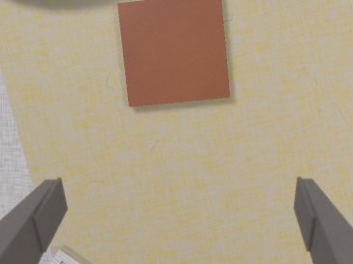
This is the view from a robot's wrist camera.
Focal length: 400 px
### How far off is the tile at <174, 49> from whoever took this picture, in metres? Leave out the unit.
0.299

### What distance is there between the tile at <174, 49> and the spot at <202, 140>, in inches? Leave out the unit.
2.8

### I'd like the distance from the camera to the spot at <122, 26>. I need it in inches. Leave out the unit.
12.0

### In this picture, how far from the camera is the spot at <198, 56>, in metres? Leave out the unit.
0.296

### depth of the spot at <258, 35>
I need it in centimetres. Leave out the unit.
29.3

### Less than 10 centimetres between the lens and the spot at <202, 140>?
nope

